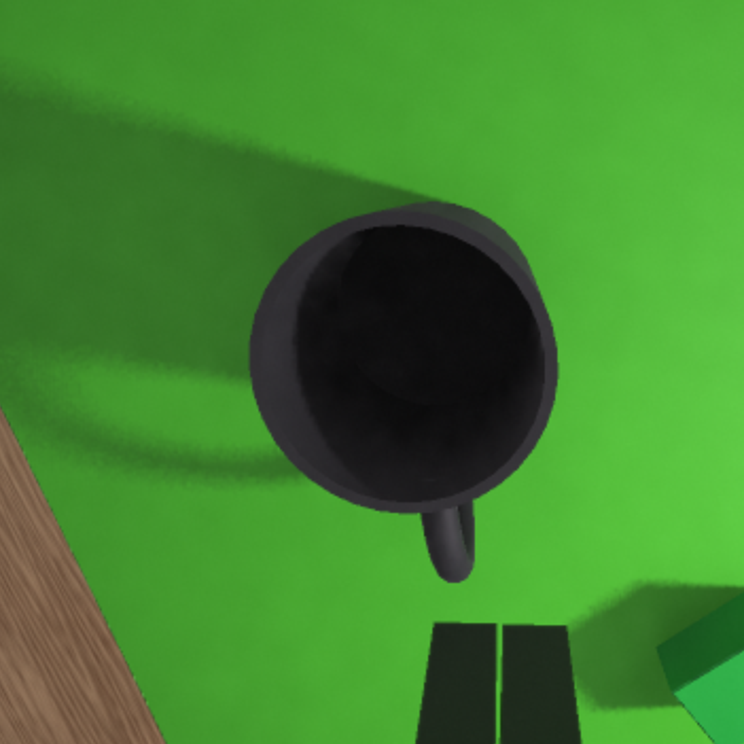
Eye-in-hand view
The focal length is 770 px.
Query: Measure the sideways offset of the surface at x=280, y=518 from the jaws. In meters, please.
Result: left 0.082
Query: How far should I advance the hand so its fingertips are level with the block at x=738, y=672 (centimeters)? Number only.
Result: 12.5
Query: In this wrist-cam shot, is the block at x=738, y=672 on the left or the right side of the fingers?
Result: right
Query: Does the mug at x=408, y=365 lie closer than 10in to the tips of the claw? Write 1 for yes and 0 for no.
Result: 1
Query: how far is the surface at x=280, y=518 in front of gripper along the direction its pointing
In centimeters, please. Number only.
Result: 15.5
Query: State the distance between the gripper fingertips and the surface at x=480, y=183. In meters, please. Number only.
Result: 0.174
